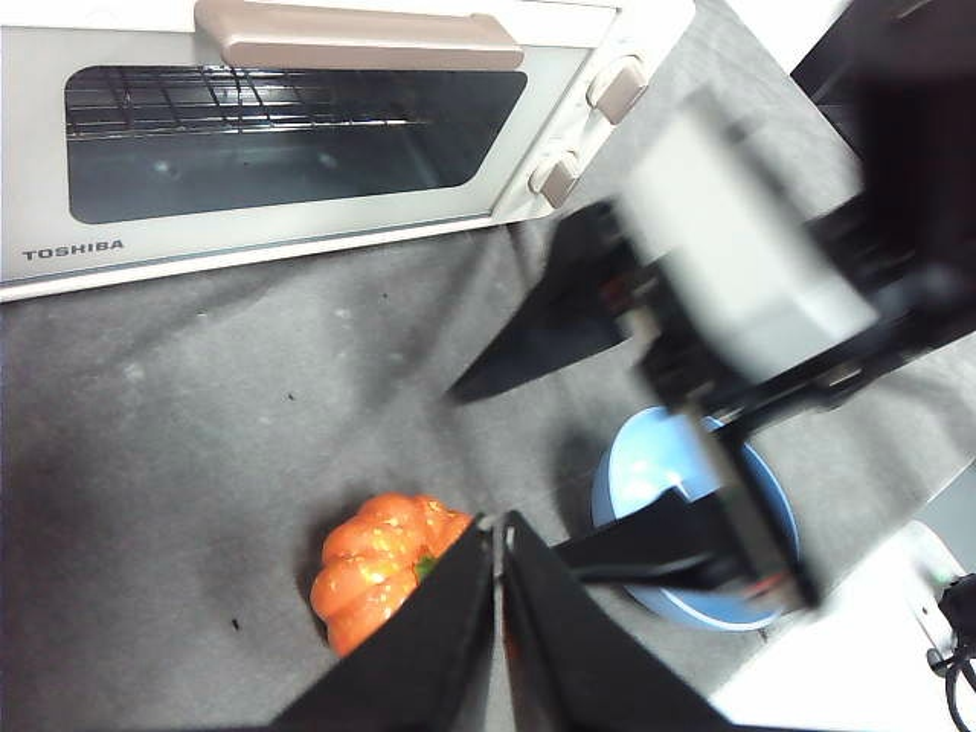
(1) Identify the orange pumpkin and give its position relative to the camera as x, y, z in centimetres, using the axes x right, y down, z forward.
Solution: [-5.3, 8.6, 32.4]
